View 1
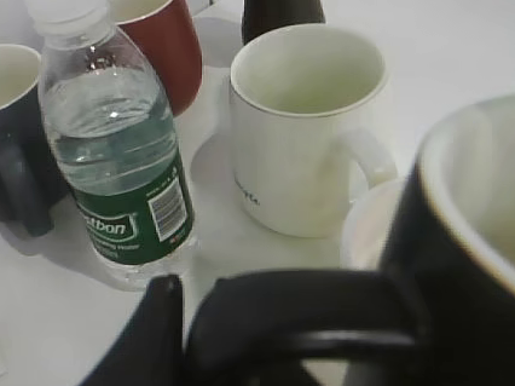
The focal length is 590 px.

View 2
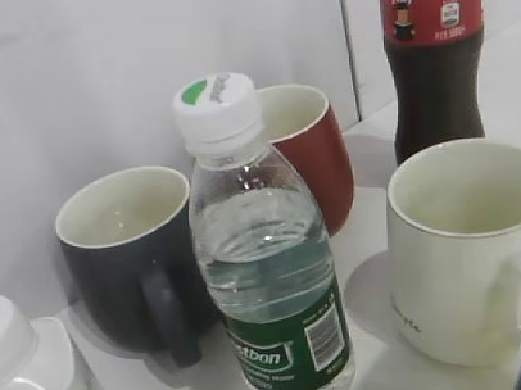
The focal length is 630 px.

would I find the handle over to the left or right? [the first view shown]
Left

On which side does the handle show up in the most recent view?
Left

